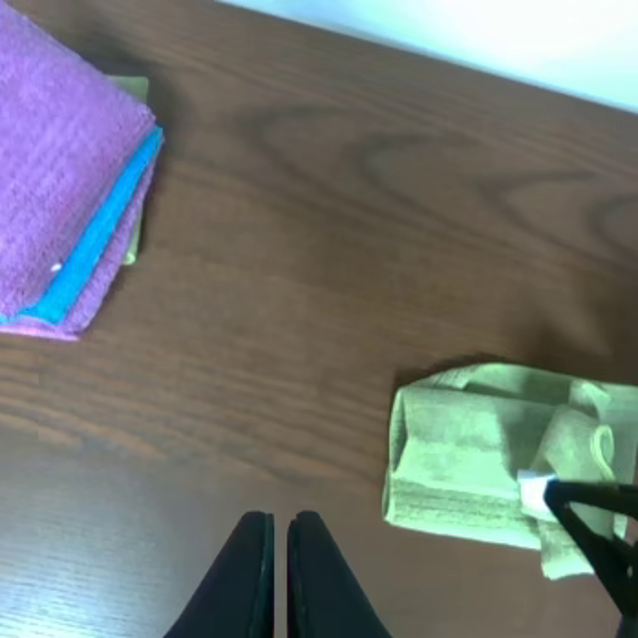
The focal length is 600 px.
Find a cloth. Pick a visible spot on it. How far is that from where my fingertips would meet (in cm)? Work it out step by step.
Where the fingertips would meet: pixel (271, 541), depth ≈ 9.5 cm
Cloth: pixel (494, 421), depth ≈ 40.8 cm
Forward = object depth - fingertip depth = 40.8 - 9.5 = 31.3 cm
Right of the fingertips ≈ 15.0 cm
Down from the fingertips ≈ 2.9 cm
Straight-line distance = √(forward² + right² + down²) = √(31.3² + 15.0² + 2.9²) = 34.8 cm
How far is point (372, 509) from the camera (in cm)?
41.3
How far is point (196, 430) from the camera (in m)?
0.41
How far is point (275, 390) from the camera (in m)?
0.42
